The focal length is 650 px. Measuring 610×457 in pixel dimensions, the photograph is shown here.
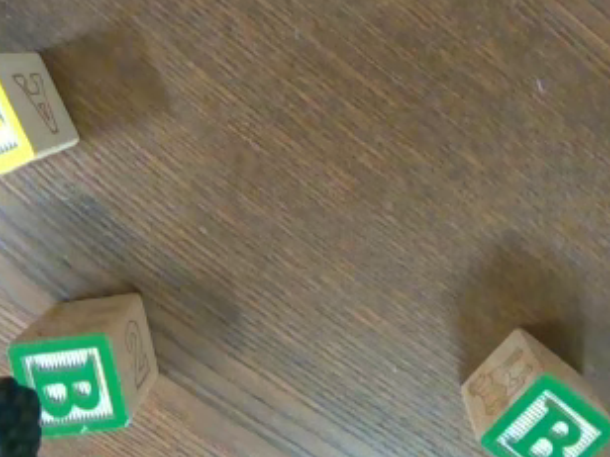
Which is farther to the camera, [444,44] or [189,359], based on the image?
[189,359]

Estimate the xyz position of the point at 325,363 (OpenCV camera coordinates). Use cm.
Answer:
(0.7, 4.5, 22.0)

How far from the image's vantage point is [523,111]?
0.193 m

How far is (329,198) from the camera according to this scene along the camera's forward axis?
20.5cm

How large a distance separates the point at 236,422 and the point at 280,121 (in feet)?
0.344

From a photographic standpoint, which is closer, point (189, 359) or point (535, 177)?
point (535, 177)

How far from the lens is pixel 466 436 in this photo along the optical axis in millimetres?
224

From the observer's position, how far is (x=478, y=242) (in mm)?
205

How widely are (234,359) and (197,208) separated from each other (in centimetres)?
5.3

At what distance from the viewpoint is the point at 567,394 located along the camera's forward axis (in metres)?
0.184

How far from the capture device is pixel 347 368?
0.721 ft

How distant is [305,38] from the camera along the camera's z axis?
7.56 inches

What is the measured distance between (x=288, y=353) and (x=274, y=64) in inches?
3.74

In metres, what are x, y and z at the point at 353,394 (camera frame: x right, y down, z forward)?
(0.017, 0.056, 0.222)

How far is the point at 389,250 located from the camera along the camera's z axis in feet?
0.682

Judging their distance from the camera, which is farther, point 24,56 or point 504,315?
point 504,315

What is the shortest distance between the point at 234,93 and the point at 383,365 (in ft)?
0.334

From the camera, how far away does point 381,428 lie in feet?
0.738

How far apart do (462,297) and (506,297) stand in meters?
0.014

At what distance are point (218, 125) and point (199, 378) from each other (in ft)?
0.283

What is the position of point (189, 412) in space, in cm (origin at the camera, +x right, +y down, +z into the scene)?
(-3.9, 6.3, 22.8)
